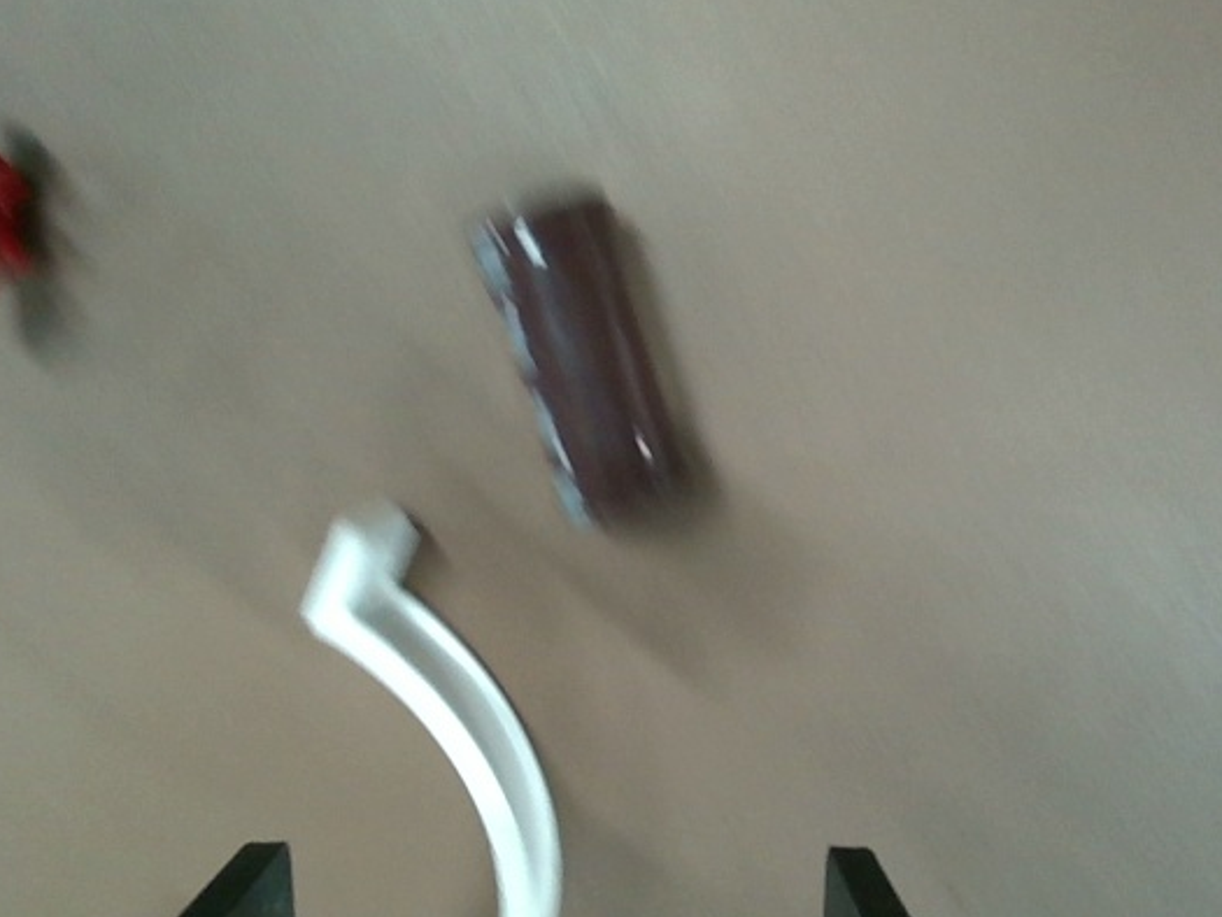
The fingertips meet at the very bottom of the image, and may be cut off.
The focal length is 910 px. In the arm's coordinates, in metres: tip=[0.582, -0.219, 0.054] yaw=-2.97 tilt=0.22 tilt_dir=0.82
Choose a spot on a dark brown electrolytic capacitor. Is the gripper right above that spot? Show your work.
Dark brown electrolytic capacitor: at (548, 259)
Going straight down, the gripper lands at: (615, 754)
Error right in the picture ≈ -0.006 m
Error up in the picture ≈ 0.114 m
Picture right, in the arm's axes = (cos(yaw), sin(yaw)) = (cos(-2.97), sin(-2.97)) = (-0.985, -0.171)
Picture up, in the arm's axes = (-sin(yaw), cos(yaw)) = (0.171, -0.985)
Move = error right * picture right + error up * picture up = -0.006 * (-0.985, -0.171) + 0.114 * (0.171, -0.985) = (0.025, -0.111) m
Target = tip + move = (0.582, -0.219) + (0.025, -0.111) = (0.607, -0.330) m
Distance to move = sqrt(0.025^2 + (-0.111)^2) = 0.114 m
Lined up (within 0.02 m)? 0.114 >= 0.02, so no
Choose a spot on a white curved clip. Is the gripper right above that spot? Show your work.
White curved clip: at (361, 613)
Going straight down, the gripper lands at: (615, 754)
Error right in the picture ≈ -0.054 m
Error up in the picture ≈ 0.041 m
Picture right, in the arm's axes = (cos(yaw), sin(yaw)) = (cos(-2.97), sin(-2.97)) = (-0.985, -0.171)
Picture up, in the arm's axes = (-sin(yaw), cos(yaw)) = (0.171, -0.985)
Move = error right * picture right + error up * picture up = -0.054 * (-0.985, -0.171) + 0.041 * (0.171, -0.985) = (0.060, -0.031) m
Target = tip + move = (0.582, -0.219) + (0.060, -0.031) = (0.642, -0.250) m
Distance to move = sqrt(0.060^2 + (-0.031)^2) = 0.068 m
Lined up (within 0.02 m)? 0.068 >= 0.02, so no
